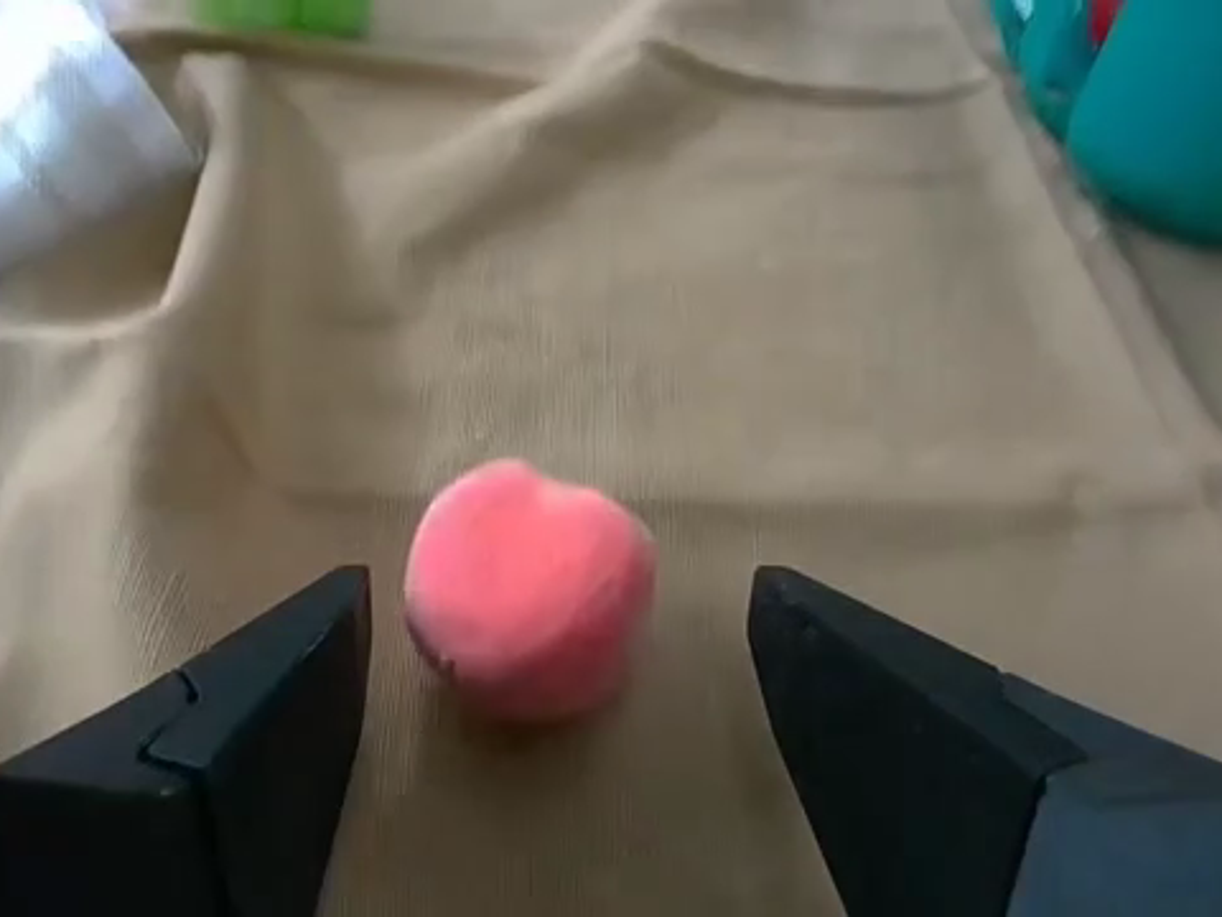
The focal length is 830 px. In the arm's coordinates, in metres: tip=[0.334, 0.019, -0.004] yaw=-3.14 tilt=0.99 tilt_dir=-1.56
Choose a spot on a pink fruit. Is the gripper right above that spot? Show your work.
Pink fruit: pixel (528, 592)
Going straight down, the gripper lands at: (578, 609)
Error right in the picture: about -0.007 m
Error up in the picture: about -0.004 m
Picture right, in the arm's axes = (cos(yaw), sin(yaw)) = (cos(-3.14), sin(-3.14)) = (-1.000, -0.002)
Picture up, in the arm's axes = (-sin(yaw), cos(yaw)) = (0.002, -1.000)
Move = error right * picture right + error up * picture up = -0.007 * (-1.000, -0.002) + (-0.004) * (0.002, -1.000) = (0.007, 0.004) m
Goal = tip + move = (0.334, 0.019) + (0.007, 0.004) = (0.341, 0.023) m
Length of the move = sqrt(0.007^2 + 0.004^2) = 0.008 m
Lined up (within 0.02 m)? 0.008 < 0.02, so yes
